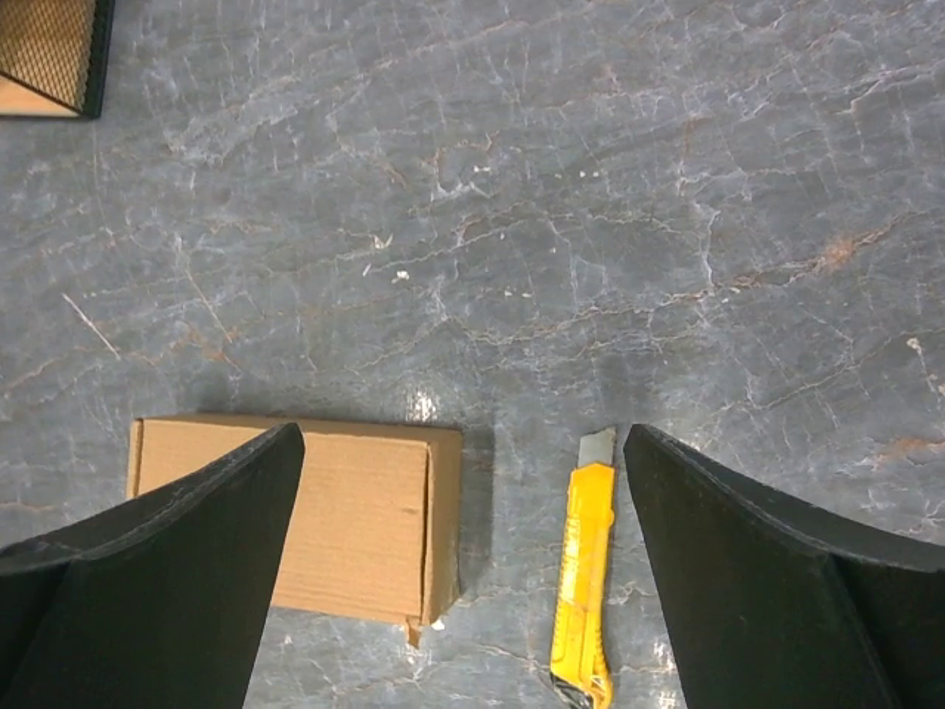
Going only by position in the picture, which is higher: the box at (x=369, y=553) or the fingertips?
The fingertips.

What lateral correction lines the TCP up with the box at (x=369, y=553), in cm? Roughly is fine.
Left 5 cm.

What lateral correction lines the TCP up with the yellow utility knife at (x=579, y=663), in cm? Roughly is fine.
Right 6 cm.

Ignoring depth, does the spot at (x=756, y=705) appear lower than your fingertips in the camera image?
Yes.

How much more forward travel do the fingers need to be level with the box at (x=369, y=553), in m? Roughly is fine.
0.03 m.

